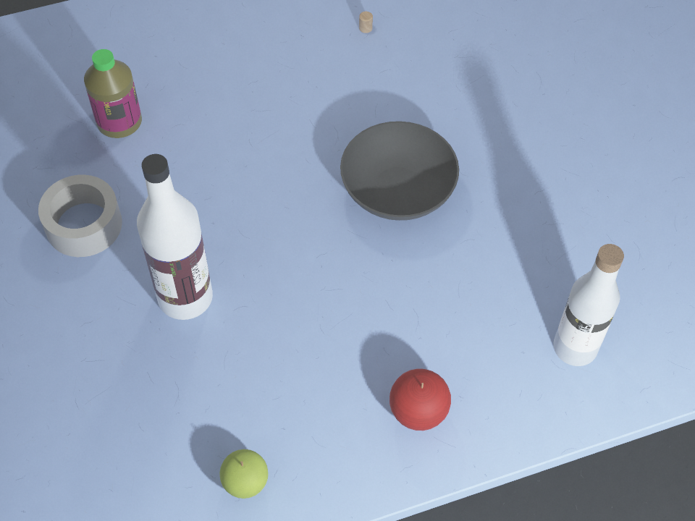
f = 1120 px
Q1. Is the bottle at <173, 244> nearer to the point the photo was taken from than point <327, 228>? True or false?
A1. true

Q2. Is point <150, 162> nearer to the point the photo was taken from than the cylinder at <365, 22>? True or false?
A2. true

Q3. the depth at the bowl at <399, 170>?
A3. about 1.66 m

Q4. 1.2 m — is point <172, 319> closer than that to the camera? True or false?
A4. false

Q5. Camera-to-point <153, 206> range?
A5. about 1.34 m

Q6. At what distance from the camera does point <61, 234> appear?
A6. about 1.54 m

